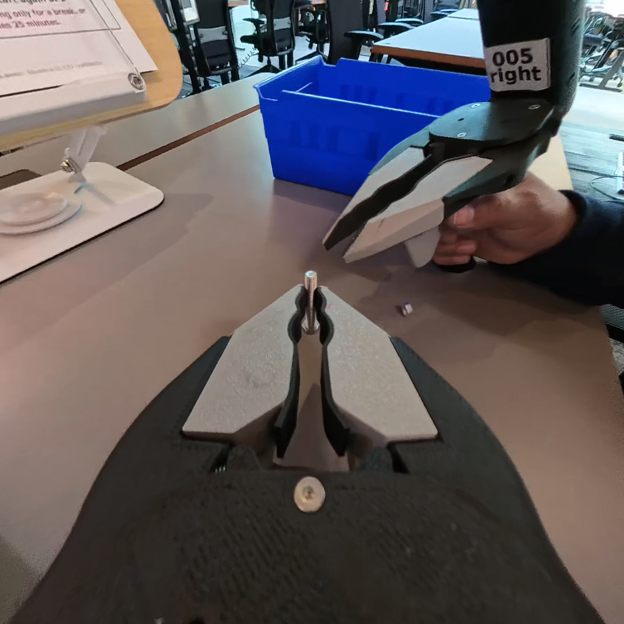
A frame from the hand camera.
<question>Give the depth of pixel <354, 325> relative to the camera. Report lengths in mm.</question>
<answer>About 101 mm.</answer>
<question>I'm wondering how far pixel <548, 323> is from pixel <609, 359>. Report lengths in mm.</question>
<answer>About 47 mm.</answer>
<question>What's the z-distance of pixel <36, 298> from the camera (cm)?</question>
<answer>About 22.5 cm.</answer>
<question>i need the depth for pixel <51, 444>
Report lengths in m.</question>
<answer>About 0.158 m.</answer>
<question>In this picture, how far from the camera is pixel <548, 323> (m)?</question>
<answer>About 0.231 m.</answer>
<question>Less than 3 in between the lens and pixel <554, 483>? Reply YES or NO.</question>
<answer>NO.</answer>
